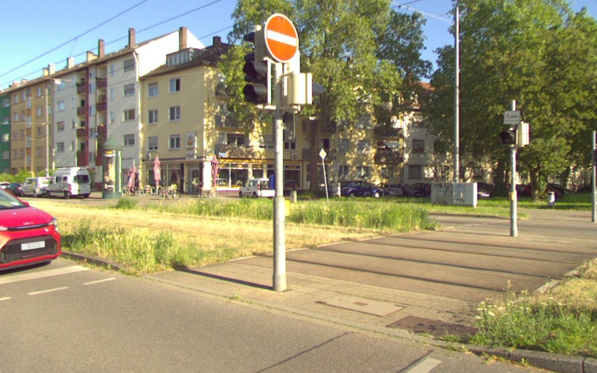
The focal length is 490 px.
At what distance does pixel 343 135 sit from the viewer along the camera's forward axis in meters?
55.3

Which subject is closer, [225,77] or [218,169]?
[225,77]

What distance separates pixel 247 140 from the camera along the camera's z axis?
44.6 meters

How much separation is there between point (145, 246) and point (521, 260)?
263 inches

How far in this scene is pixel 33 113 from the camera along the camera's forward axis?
7297 centimetres

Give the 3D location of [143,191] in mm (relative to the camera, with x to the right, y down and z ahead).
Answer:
(-17159, 565, 54139)

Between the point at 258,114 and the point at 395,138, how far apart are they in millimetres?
17653

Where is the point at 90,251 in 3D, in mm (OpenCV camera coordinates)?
(-3807, 1155, 8989)

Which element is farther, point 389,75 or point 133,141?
point 133,141

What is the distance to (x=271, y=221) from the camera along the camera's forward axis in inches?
664

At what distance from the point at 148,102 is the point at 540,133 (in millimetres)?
38908

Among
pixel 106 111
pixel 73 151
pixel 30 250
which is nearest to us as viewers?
pixel 30 250

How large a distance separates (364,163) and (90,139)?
114 ft

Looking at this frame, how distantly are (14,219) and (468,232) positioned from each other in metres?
11.0

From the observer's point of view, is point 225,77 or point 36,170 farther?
point 36,170

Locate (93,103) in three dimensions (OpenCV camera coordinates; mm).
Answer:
(-25590, -10108, 61093)

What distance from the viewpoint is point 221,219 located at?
17.7 metres

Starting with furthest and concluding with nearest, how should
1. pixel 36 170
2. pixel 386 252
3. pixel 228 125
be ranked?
pixel 36 170 → pixel 228 125 → pixel 386 252

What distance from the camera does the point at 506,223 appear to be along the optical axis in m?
18.0

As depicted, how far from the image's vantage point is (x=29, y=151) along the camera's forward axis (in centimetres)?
7345

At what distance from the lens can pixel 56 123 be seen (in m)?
67.7

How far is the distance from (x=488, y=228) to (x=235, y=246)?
8706 mm

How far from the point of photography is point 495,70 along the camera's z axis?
32035 millimetres
